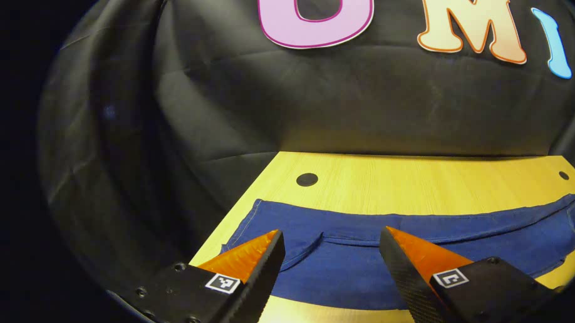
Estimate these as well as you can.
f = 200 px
Operator: Verify: the surface at (376, 27) has smaller depth from the camera than the yellow wooden table seen at (406, 176). (yes/no)
Robot: Yes
Operator: Which object lies further away from the lens, the surface at (386, 117) or the surface at (398, 227)?
Robot: surface at (386, 117)
Operator: Compute the depth of the surface at (315, 35) in camera coordinates. (Unit: mm) Leave out the unit.
Robot: 356
Operator: Measure the yellow wooden table seen at (406, 176) to the surface at (374, 154), straight line. (Unit: mm) Leave out the unit.
Robot: 127
Operator: Determine whether the surface at (260, 258) or the surface at (321, 196) is closer to the camera.
Robot: surface at (260, 258)
Operator: Report the point-to-point distance between the surface at (321, 196) and the surface at (398, 227). (Unit: mm) Leave out the unit.
Robot: 188
